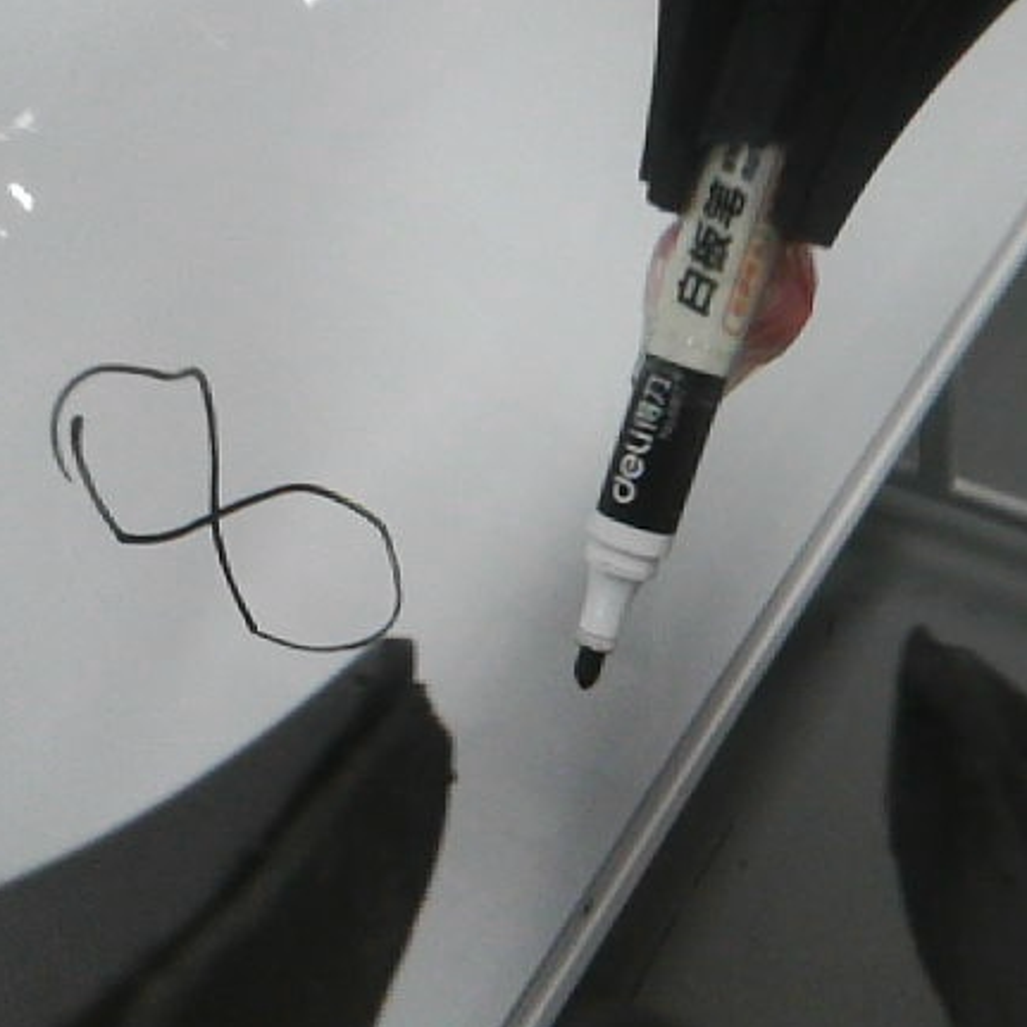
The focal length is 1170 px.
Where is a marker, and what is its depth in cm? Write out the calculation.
Pixel: (716, 270)
Edge pixels: (578, 642), (760, 146)
Size in the image = √((760 - 578)² + (642 - 146)²) = 528 px
True size ≈ 8.4 cm
Depth = focal length · true size / size in the image = 1170 · 8.4 / 528 = 18.6 cm
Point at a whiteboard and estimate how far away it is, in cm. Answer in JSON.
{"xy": [351, 198], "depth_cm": 38.9}
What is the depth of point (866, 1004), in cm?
104.8
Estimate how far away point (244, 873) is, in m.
0.075
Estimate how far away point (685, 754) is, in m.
0.467
